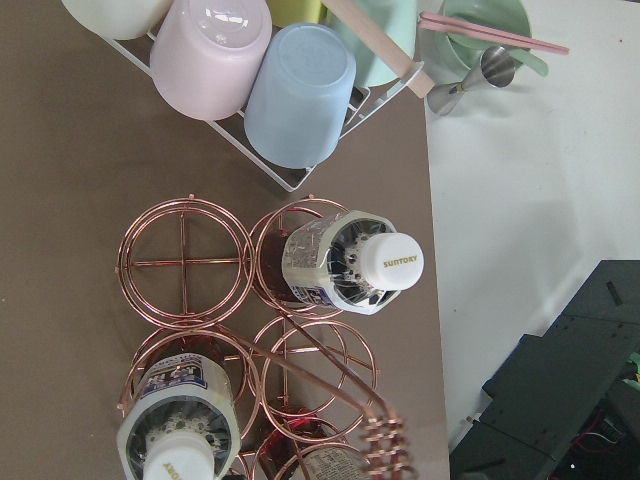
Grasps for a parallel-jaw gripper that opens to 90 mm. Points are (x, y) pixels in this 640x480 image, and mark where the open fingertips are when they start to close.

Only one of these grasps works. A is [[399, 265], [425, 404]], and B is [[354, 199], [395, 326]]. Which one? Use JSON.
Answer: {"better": "B", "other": "finger_hits_object"}

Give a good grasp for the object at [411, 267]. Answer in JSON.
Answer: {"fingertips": [[351, 192], [372, 337]]}

